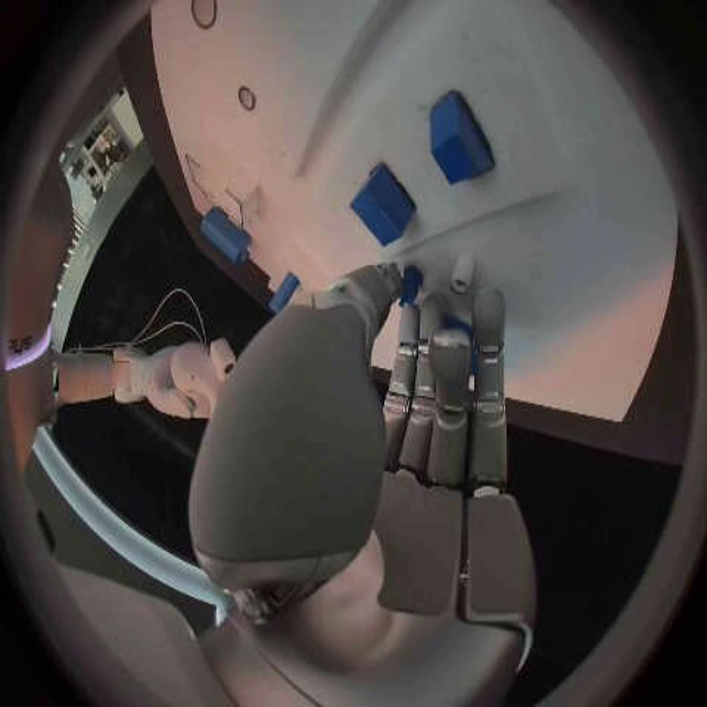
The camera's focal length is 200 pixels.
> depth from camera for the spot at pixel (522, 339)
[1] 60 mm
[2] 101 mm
[2] 101 mm
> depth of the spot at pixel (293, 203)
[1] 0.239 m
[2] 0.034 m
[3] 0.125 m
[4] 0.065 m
[3] 0.125 m
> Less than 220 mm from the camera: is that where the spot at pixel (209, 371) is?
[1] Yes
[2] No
[2] No
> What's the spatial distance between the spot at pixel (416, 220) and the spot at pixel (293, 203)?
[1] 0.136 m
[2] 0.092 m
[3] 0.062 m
[2] 0.092 m
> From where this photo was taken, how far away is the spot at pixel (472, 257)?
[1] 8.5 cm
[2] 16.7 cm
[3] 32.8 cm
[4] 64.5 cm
[1] 8.5 cm
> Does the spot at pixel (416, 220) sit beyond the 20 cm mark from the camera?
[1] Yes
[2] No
[2] No
